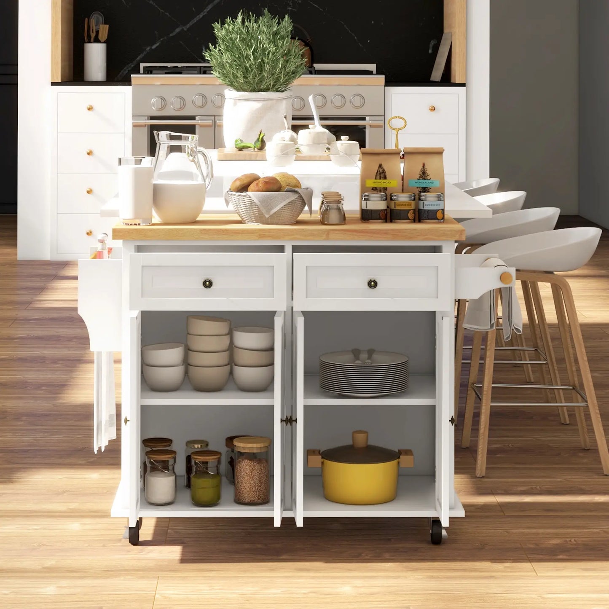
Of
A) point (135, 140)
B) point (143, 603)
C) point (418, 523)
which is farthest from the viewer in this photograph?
point (135, 140)

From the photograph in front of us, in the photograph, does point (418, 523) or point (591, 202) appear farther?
point (591, 202)

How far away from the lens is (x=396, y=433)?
4644 millimetres

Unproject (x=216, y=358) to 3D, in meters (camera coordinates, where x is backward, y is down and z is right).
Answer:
(-4.20, 0.14, -0.23)

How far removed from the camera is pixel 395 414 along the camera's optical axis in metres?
4.63

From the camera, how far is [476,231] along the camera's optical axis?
6445mm

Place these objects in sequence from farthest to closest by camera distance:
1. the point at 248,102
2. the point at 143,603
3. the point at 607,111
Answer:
the point at 607,111
the point at 248,102
the point at 143,603

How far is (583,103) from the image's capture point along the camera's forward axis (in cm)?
1617

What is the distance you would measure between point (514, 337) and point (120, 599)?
4.26m

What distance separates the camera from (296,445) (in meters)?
4.08

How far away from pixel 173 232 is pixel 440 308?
69 centimetres

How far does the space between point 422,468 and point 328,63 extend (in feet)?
27.1

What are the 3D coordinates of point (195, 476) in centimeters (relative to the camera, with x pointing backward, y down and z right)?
(-420, 45, -29)

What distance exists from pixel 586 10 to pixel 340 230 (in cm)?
1240

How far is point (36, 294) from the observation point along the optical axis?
9799 millimetres

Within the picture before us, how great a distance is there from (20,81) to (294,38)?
2.27 m

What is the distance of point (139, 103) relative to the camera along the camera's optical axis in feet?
37.1

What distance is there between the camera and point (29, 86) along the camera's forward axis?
11508 millimetres

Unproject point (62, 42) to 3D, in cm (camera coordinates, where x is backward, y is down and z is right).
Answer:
(-1140, -187, -173)

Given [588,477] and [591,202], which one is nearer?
[588,477]

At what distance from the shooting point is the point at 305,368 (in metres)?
4.71

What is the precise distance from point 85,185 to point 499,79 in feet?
20.1
